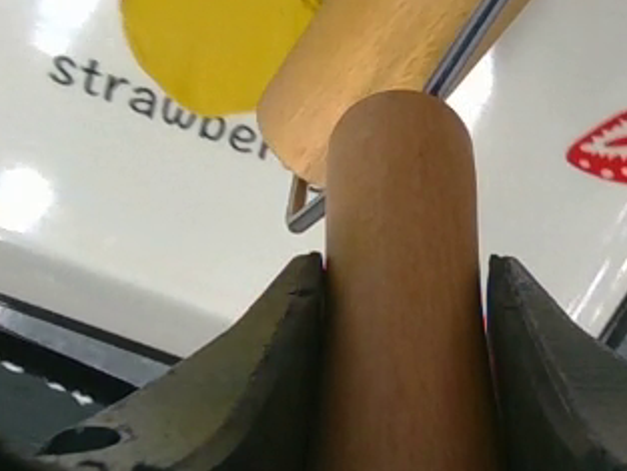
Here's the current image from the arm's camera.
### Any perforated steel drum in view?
no

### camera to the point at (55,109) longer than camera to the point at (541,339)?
yes

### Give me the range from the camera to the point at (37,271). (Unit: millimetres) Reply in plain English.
The depth of the point at (37,271) is 367 mm.

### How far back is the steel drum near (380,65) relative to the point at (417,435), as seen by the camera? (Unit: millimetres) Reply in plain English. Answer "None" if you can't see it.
None

